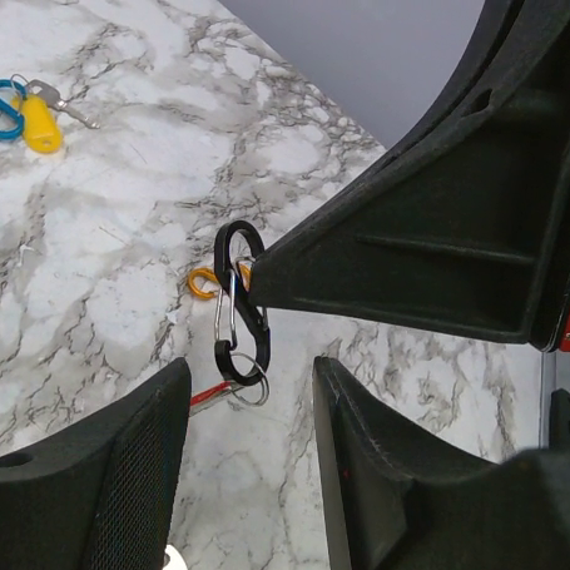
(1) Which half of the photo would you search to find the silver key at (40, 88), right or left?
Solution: left
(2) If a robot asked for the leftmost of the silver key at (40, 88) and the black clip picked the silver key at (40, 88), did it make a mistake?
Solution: no
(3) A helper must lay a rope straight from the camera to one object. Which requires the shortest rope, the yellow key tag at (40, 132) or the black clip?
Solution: the black clip
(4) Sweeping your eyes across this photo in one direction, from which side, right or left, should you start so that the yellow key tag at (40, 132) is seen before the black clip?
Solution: left
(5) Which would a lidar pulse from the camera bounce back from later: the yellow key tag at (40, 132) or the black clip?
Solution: the yellow key tag
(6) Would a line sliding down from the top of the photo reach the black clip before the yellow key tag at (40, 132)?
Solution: no
